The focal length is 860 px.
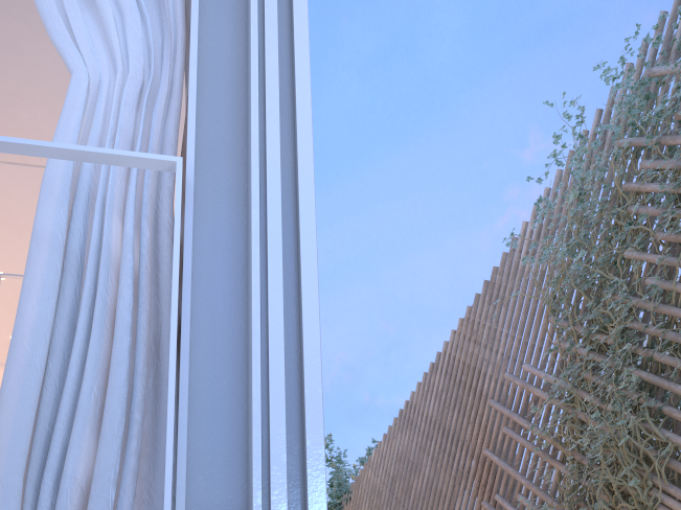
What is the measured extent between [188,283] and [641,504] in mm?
2431

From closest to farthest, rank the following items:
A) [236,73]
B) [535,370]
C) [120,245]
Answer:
[120,245]
[236,73]
[535,370]

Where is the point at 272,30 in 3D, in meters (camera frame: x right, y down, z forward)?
(-0.09, -0.28, 1.35)

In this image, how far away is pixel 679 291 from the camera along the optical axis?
3099 millimetres

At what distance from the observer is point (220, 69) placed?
1.39 m

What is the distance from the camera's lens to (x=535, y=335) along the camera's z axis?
420 centimetres

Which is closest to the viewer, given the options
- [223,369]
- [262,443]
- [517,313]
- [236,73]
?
[262,443]

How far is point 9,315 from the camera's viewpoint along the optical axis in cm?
429

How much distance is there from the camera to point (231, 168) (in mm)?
1275

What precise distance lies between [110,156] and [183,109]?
2.41 metres

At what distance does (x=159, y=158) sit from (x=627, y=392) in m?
2.45

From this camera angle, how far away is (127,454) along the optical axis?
101cm

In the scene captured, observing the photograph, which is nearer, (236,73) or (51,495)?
(51,495)

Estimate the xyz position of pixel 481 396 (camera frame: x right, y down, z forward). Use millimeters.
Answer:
(749, 717, 4612)

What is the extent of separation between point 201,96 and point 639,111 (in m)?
2.68

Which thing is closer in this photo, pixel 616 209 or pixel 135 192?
pixel 135 192

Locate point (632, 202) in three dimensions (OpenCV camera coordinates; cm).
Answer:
(111, -18, 355)

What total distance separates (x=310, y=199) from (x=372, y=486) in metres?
5.28

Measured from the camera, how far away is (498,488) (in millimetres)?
4231

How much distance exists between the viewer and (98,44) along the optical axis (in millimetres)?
1468

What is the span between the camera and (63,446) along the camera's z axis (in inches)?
39.9

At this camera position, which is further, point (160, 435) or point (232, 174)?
point (232, 174)

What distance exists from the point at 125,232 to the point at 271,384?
34 centimetres
